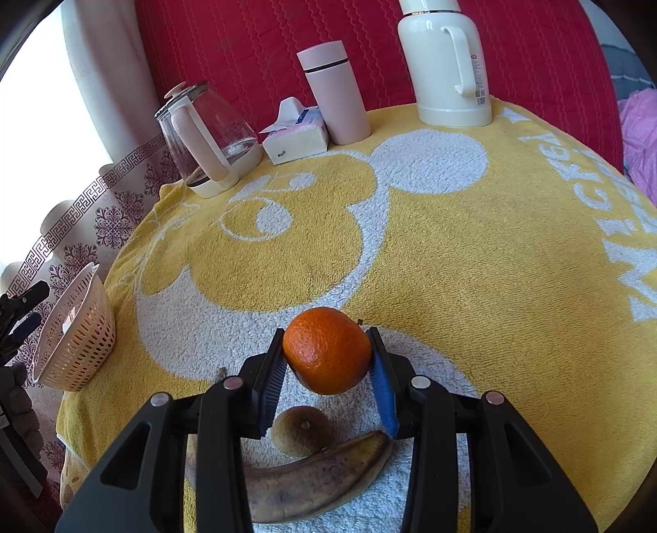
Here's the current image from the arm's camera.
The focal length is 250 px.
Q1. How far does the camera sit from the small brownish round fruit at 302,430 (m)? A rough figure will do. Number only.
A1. 0.09

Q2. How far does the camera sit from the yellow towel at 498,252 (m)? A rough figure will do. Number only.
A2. 0.14

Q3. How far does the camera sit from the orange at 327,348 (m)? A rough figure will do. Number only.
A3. 0.09

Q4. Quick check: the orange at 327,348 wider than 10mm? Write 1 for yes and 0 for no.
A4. 1

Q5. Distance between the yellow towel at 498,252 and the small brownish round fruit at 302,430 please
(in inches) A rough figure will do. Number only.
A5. 6

